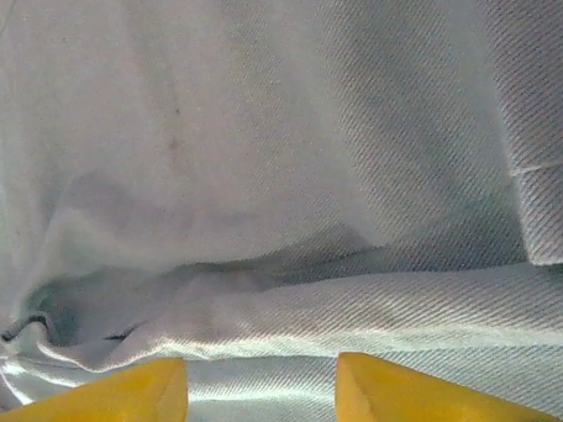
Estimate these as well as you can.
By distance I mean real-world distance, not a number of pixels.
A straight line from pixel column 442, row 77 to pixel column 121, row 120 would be 185 mm long.
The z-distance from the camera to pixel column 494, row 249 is 150 mm.
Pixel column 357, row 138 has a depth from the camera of 172 mm.
